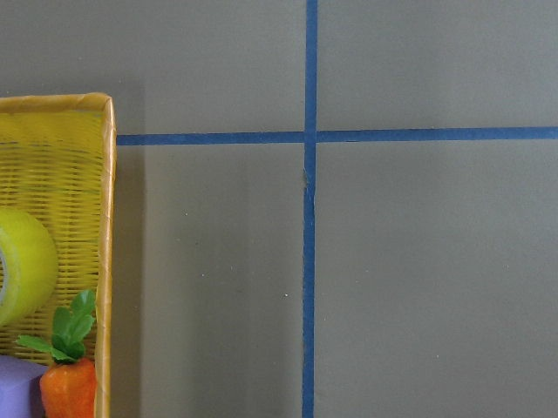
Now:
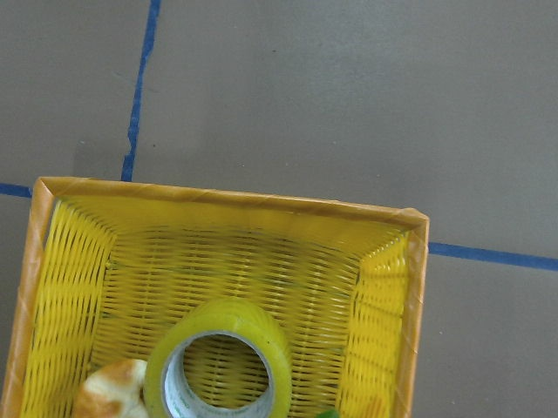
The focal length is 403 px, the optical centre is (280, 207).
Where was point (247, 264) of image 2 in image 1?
[13, 176]
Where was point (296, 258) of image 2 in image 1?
[53, 165]
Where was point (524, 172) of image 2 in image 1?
[245, 57]
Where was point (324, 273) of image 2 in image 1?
[78, 175]
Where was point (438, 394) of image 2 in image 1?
[190, 269]
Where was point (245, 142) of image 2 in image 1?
[6, 71]
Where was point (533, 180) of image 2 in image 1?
[254, 63]
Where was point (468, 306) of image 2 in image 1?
[208, 187]
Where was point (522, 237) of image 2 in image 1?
[249, 116]
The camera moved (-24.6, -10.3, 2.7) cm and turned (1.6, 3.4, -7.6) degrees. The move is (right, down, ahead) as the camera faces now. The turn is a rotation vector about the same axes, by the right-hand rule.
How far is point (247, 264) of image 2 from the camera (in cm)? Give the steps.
Same point in image 1: (13, 176)
Lens distortion: small
With the camera's turn undone = (13, 176) rotated by (-1.6, -3.4, 7.6) degrees = (-16, 148)
Disparity in x = -16 - 247 = -263 px
Pixels from centre = -16 - 280 = -296 px
Depth = (focal length * move right - pixels from centre * move ahead) / disparity = (403 * (-24.6) - (-296) * 2.7) / (-263) = (-9913.8 - (-799.2)) / (-263) = -9114.6 / (-263) = 34.7 cm
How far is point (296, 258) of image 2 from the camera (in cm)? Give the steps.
Same point in image 1: (53, 165)
Lens distortion: small
With the camera's turn undone = (53, 165) rotated by (-1.6, -3.4, 7.6) degrees = (29, 143)
Disparity in x = 29 - 296 = -267 px
Pixels from centre = 29 - 280 = -251 px
Depth = (focal length * move right - pixels from centre * move ahead) / disparity = (403 * (-24.6) - (-251) * 2.7) / (-267) = (-9913.8 - (-677.7)) / (-267) = -9236.1 / (-267) = 34.6 cm
